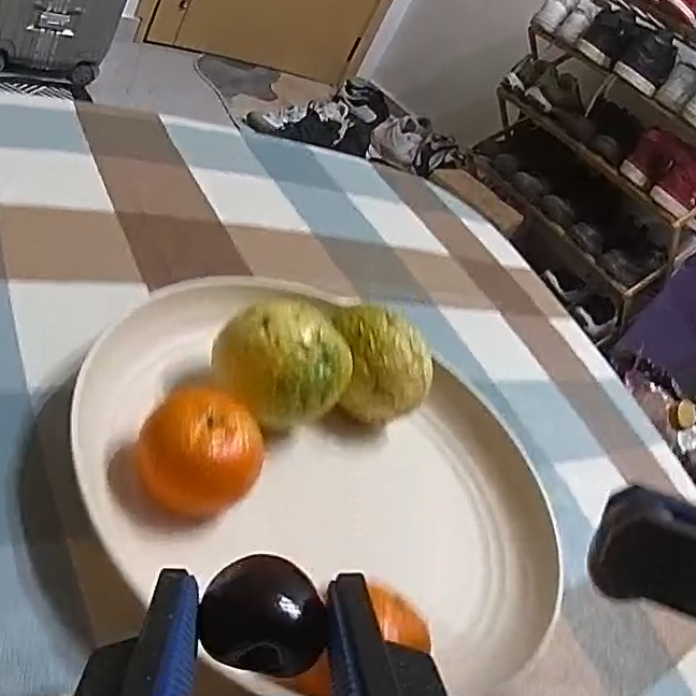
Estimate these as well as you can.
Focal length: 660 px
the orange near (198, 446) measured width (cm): 4.5
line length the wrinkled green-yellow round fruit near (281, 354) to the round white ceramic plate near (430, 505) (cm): 10.9
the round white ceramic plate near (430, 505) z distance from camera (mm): 313
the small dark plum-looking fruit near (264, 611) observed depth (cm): 11.7
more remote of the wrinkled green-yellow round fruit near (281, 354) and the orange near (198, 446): wrinkled green-yellow round fruit
